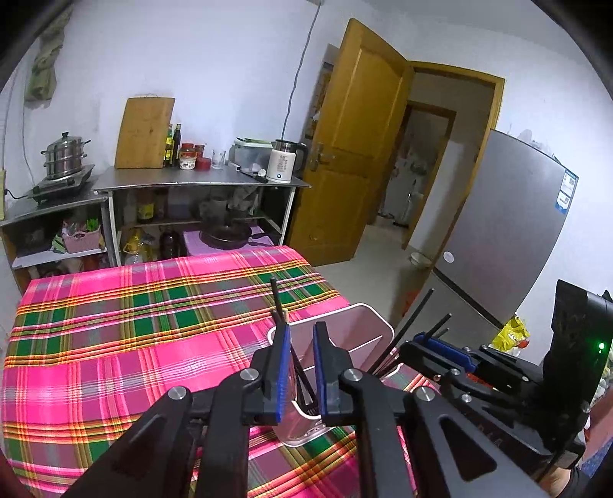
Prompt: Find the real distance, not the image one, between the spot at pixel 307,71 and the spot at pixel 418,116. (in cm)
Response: 224.3 cm.

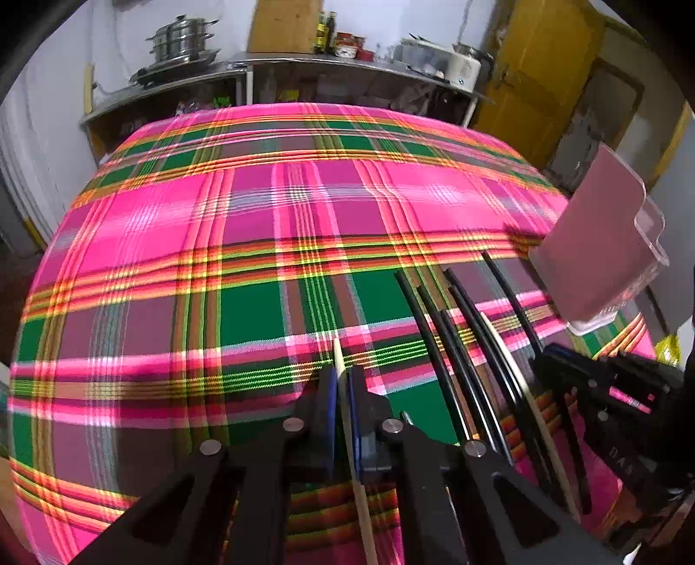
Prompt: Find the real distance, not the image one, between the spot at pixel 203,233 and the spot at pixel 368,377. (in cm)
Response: 14.3 cm.

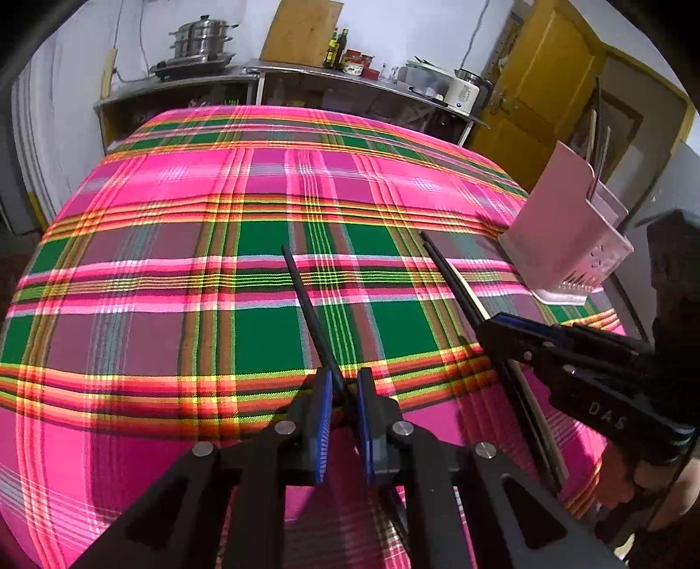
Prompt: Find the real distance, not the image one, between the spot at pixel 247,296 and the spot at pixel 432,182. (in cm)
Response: 26.5 cm.

